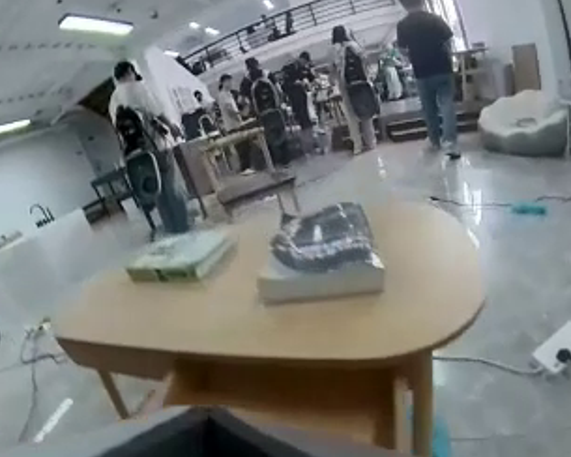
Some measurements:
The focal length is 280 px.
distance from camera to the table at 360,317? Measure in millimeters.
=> 365 millimeters
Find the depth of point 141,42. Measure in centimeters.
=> 408.7 centimeters
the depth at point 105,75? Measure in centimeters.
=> 426.9 centimeters
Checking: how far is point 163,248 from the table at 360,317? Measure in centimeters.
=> 55.5 centimeters
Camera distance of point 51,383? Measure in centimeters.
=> 93.5 centimeters
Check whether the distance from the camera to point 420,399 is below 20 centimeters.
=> No
